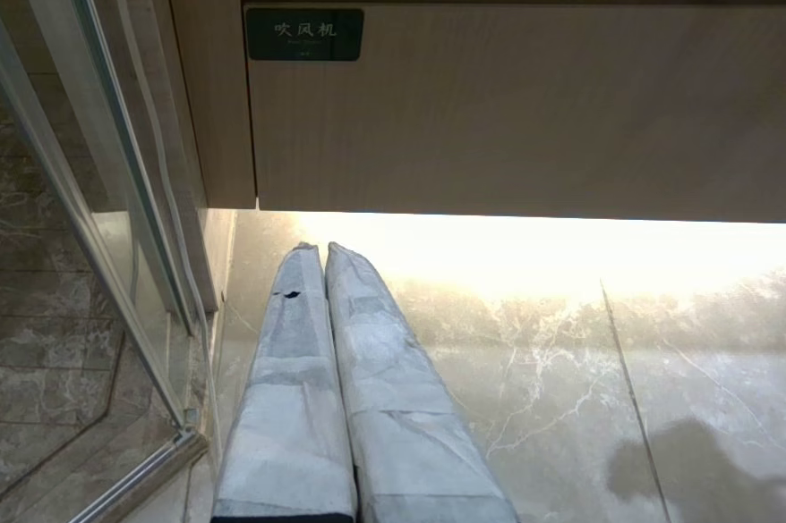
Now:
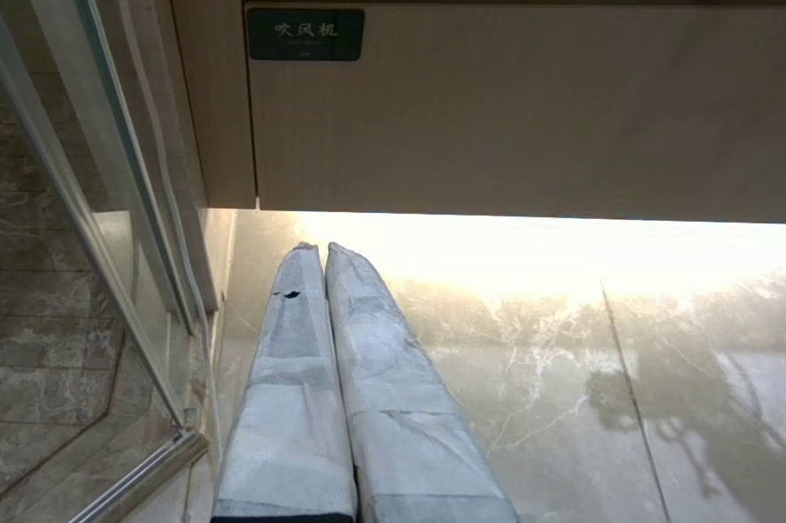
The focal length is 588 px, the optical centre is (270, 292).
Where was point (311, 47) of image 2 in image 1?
[311, 47]
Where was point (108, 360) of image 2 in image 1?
[108, 361]
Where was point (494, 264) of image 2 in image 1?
[494, 264]
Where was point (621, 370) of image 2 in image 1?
[621, 370]
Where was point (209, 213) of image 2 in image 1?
[209, 213]
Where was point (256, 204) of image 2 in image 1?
[255, 204]
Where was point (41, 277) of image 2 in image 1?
[41, 277]
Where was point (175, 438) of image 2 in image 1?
[175, 438]
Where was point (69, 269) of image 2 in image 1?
[68, 269]
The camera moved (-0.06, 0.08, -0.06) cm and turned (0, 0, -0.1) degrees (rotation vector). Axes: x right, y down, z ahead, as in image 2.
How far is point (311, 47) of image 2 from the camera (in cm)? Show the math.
Same point in image 1: (311, 47)
Lens distortion: small
Corrected for the turn = (311, 47) rotated by (0, 0, 0.1) degrees = (311, 47)
Disparity in x = 311 - 311 = 0 px, too small to triangulate
Depth ≈ 50.9 cm
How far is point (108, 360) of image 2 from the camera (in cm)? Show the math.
Same point in image 1: (108, 361)
Lens distortion: small
Corrected for the turn = (108, 361) rotated by (0, 0, 0.1) degrees = (108, 361)
Disparity in y = 361 - 360 = 1 px, too small to triangulate
Depth ≈ 79.4 cm
